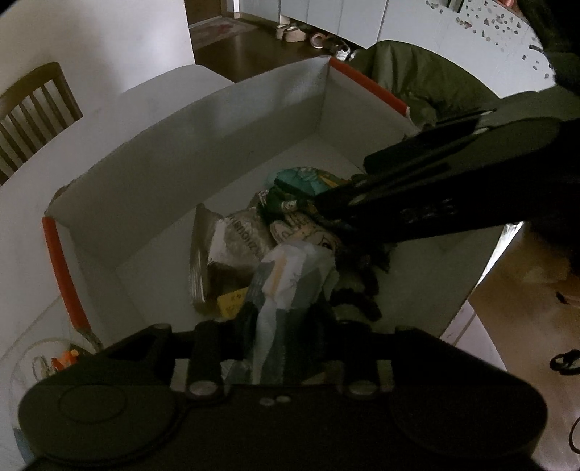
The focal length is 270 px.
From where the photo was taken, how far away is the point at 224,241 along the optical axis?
0.635ft

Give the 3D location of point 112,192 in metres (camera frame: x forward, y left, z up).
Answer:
(0.176, 0.141, 0.040)

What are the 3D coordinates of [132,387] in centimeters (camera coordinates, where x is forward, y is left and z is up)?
(5.2, 4.0, -3.6)

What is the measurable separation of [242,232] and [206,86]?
0.34 m

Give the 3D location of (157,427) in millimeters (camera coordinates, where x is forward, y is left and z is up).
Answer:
(41, 27, -38)

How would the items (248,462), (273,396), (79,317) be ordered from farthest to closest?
(79,317) > (273,396) > (248,462)

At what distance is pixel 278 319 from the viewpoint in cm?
11.1

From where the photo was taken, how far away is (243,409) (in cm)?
5.1

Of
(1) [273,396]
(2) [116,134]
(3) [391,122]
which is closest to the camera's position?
(1) [273,396]

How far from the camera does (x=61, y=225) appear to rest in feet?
0.47

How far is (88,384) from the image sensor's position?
1.91 inches

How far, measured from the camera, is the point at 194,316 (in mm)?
209

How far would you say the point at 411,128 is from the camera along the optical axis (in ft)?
0.65

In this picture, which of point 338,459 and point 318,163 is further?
point 318,163

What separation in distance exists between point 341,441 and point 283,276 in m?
0.08

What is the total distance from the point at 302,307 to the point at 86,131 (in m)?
0.41

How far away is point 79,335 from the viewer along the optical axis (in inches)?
7.84

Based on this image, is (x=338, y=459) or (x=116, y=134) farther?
(x=116, y=134)

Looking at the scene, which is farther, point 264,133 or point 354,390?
point 264,133

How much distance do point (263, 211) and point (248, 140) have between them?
8.8 centimetres

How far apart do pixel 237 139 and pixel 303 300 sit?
184 millimetres

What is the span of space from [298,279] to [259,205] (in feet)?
0.35

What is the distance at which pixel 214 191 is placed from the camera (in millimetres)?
258
